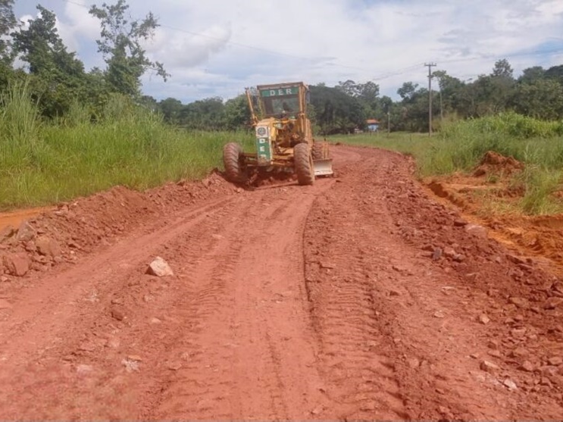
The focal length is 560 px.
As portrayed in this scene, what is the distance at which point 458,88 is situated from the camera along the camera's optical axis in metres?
55.2

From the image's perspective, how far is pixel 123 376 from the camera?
387 cm

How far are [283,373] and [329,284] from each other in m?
2.06

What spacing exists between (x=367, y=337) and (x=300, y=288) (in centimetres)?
146

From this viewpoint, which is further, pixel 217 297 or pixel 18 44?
pixel 18 44

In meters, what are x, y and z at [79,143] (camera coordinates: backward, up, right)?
(-12.74, 1.53, -4.60)

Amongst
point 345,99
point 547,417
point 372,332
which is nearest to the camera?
point 547,417

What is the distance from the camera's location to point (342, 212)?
10.3m

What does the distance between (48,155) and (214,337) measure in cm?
868

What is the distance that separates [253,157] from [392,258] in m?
9.10

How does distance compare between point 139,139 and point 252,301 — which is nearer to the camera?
point 252,301

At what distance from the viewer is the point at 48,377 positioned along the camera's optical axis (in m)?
3.80

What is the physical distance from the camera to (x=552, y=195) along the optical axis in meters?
10.3

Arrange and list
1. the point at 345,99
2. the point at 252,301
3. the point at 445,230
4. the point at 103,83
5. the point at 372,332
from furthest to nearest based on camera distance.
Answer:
the point at 345,99 > the point at 103,83 > the point at 445,230 > the point at 252,301 > the point at 372,332

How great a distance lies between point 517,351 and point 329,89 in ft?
222

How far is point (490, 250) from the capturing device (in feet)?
22.1

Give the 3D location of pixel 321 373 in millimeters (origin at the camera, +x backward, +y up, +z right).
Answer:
(-3817, -1101, 272)

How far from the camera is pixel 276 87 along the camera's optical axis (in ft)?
53.4

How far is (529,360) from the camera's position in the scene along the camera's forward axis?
3.96 metres

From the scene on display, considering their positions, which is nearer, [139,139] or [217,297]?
[217,297]

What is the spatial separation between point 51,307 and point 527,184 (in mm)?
9499

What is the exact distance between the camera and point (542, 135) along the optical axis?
22026 mm

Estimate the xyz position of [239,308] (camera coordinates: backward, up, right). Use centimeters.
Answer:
(-515, -90, -39)
